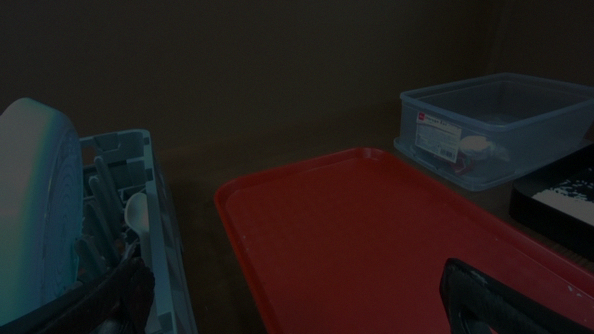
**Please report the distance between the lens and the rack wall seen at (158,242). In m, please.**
0.217

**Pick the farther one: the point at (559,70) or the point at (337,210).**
point at (559,70)

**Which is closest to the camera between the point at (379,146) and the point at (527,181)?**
point at (527,181)

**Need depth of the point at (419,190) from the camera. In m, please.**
0.431

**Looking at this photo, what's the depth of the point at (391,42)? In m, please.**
0.723

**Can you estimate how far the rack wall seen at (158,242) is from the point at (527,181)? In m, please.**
0.452

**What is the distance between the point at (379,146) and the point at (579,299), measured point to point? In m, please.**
0.349

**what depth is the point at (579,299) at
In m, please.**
0.275

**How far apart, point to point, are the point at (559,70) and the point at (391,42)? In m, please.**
0.474

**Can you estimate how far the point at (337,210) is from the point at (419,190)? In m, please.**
0.128

